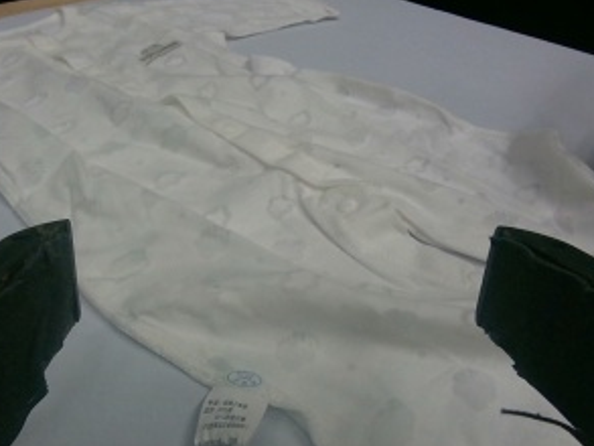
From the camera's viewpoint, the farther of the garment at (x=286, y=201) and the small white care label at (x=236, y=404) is the garment.
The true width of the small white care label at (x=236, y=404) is 2 centimeters.
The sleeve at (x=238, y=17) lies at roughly 44 centimeters from the camera.
